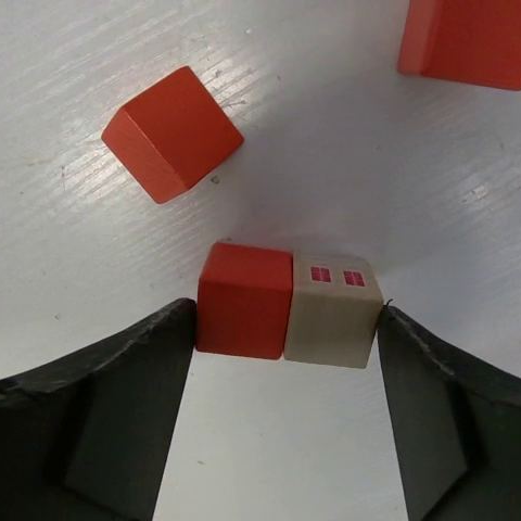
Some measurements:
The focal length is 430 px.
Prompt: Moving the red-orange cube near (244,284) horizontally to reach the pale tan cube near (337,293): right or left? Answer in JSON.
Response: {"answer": "right"}

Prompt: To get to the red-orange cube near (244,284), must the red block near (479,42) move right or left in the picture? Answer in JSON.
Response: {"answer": "left"}

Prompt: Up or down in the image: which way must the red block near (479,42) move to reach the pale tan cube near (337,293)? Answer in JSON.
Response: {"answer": "down"}

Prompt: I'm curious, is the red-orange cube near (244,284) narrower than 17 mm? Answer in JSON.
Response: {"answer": false}

